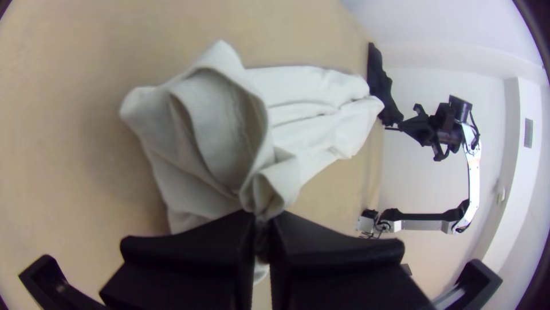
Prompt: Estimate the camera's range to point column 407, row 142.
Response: 150.7 cm

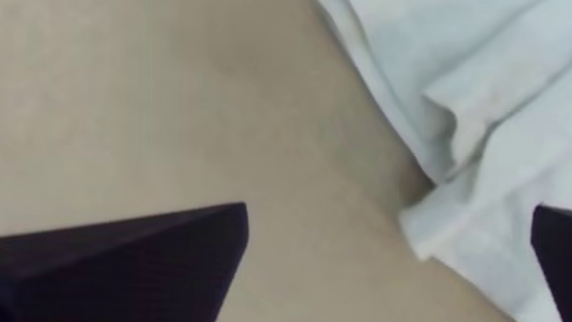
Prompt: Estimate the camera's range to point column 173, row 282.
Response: 8.3 cm

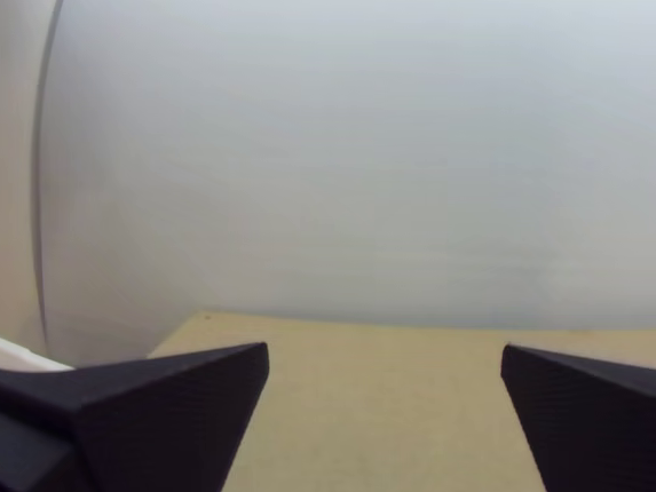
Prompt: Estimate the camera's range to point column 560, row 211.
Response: 54.4 cm

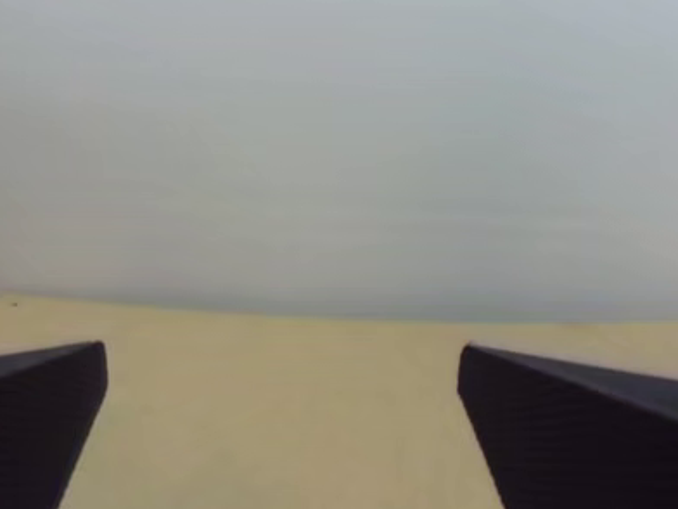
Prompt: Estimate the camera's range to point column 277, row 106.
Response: 54.9 cm

